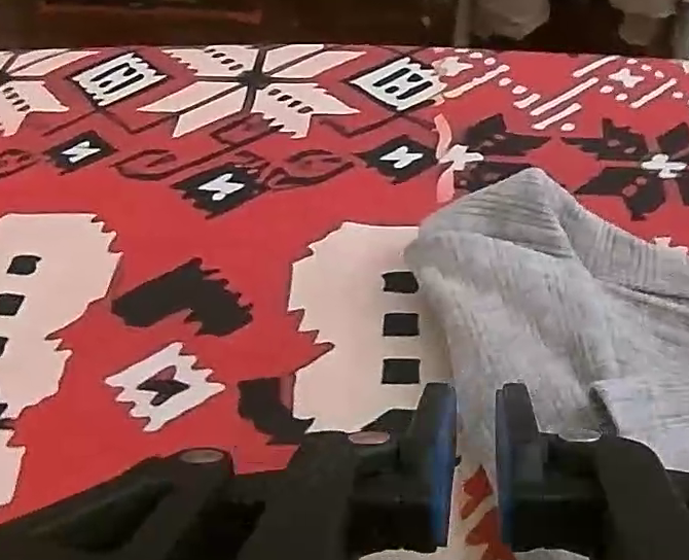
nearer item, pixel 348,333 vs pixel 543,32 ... Pixel 348,333
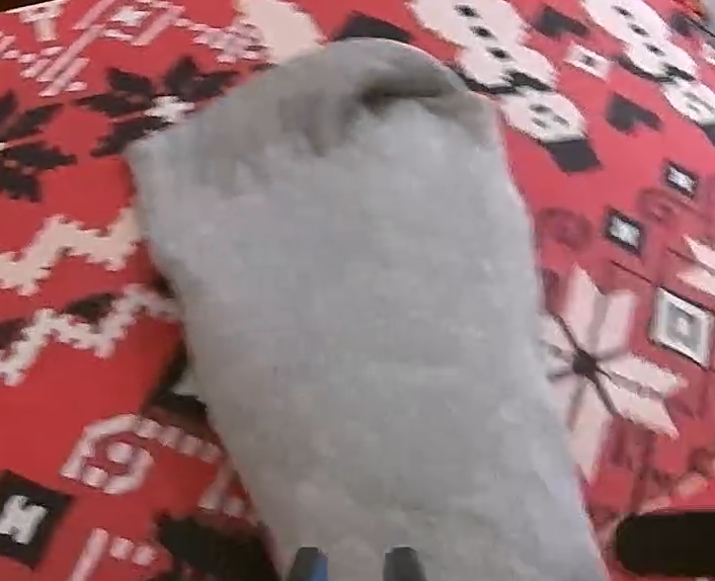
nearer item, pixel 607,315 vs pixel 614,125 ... Pixel 607,315
